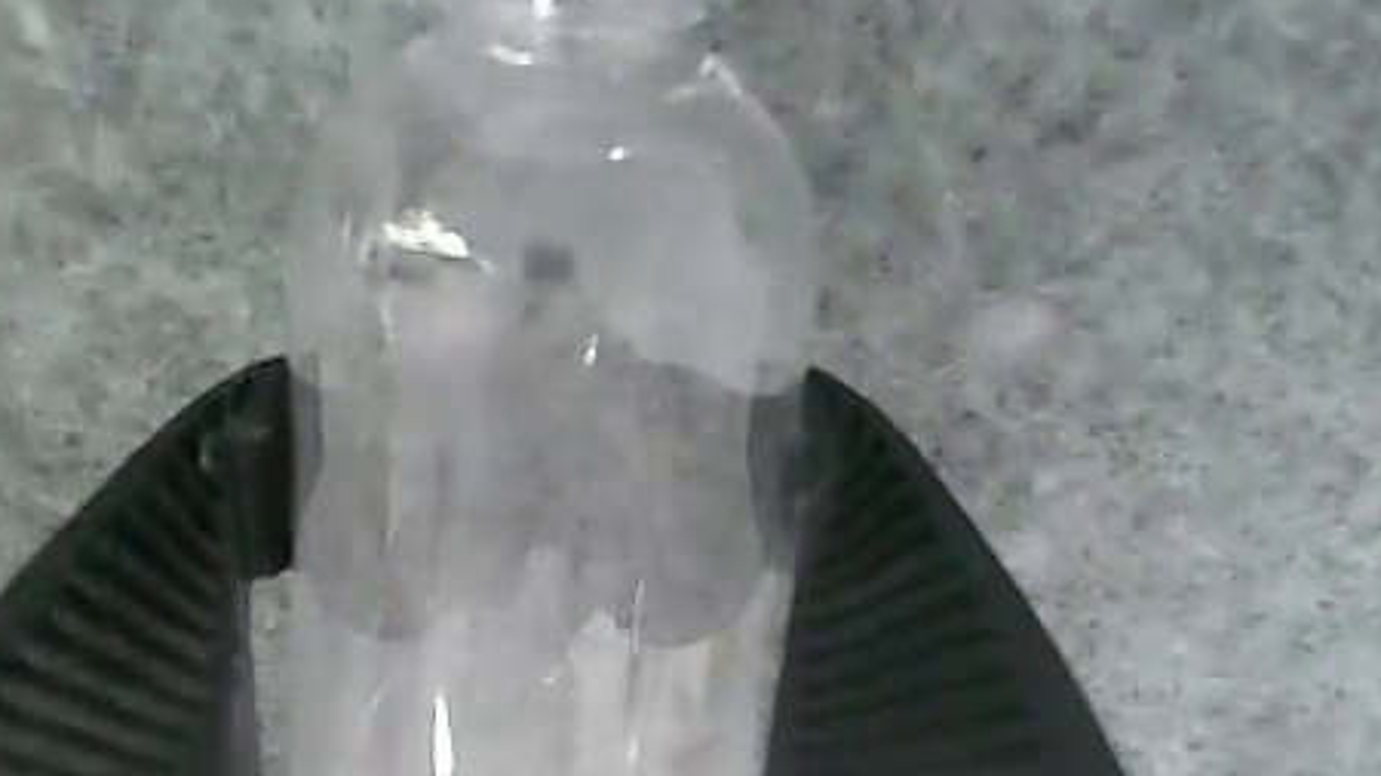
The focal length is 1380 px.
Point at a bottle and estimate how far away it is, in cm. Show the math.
Location: (553, 240)
Opposite edges: (296, 371), (802, 371)
Size in pixels = 802 - 296 = 506 px
Actual size: about 4.6 cm
Distance = focal length * actual size / size in pixels = 1380 * 4.6 / 506 = 12.5 cm
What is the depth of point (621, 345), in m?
0.124
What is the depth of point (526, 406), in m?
0.126
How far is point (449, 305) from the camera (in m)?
0.122
